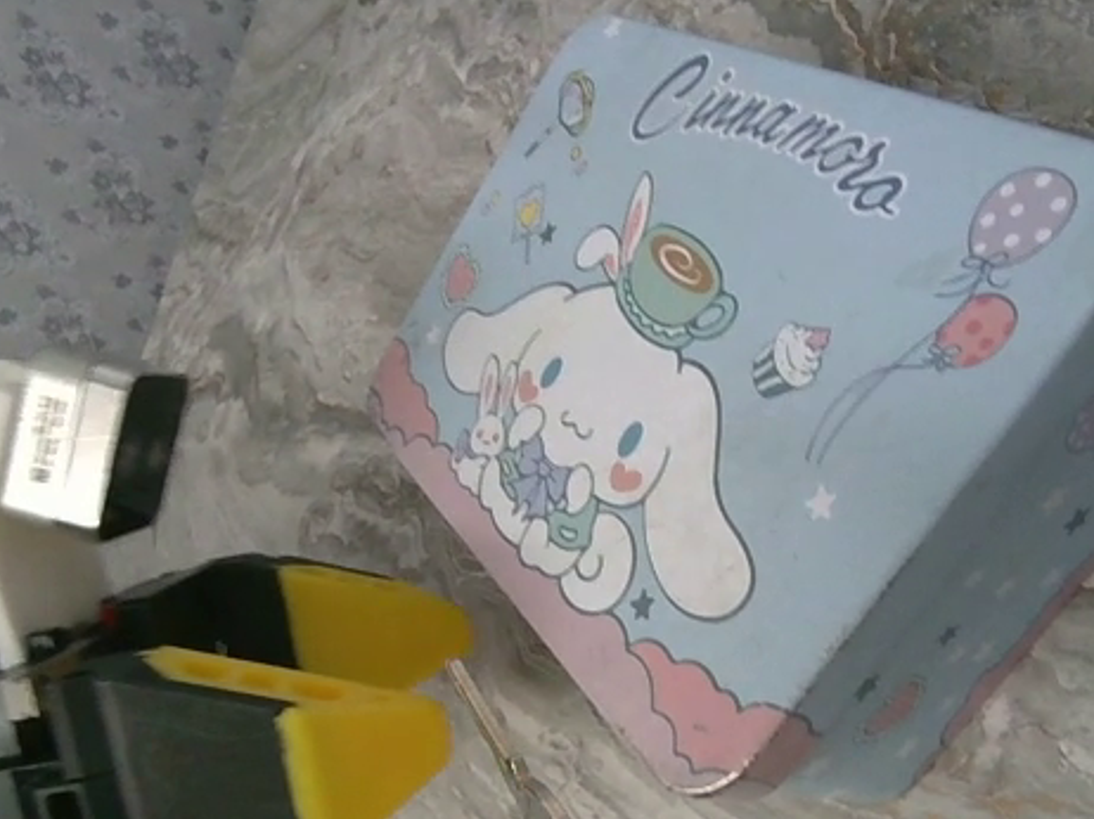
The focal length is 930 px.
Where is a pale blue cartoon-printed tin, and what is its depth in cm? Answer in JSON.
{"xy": [792, 370], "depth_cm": 17.2}
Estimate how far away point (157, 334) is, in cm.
64.8
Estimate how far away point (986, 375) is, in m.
0.146
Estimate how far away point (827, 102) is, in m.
0.181
